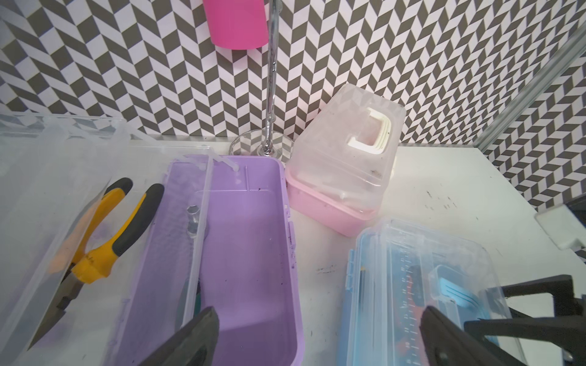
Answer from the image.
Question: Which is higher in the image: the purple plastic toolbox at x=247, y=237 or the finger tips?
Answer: the purple plastic toolbox at x=247, y=237

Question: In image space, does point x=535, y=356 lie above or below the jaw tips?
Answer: below

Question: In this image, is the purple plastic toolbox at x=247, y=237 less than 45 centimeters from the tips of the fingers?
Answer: yes

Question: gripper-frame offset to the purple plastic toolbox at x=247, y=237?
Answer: 9.2 centimeters left / 12.2 centimeters down / 19.8 centimeters forward

